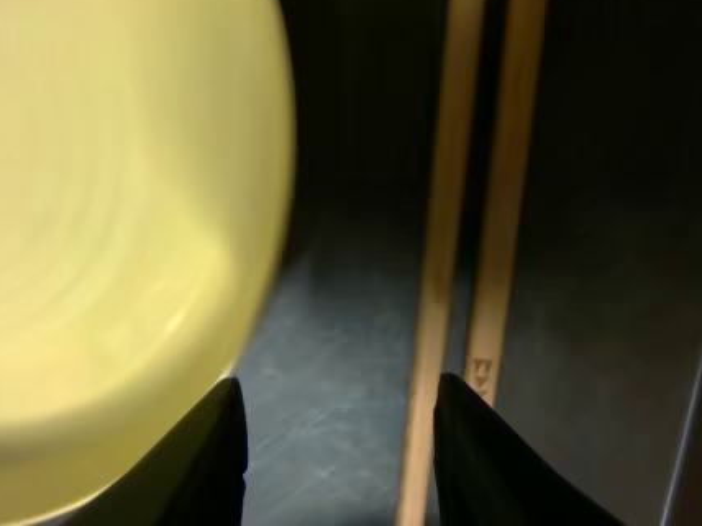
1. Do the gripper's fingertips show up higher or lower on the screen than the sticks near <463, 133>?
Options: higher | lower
lower
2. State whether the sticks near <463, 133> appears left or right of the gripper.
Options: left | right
right
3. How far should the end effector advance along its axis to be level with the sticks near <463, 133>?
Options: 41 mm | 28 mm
41 mm
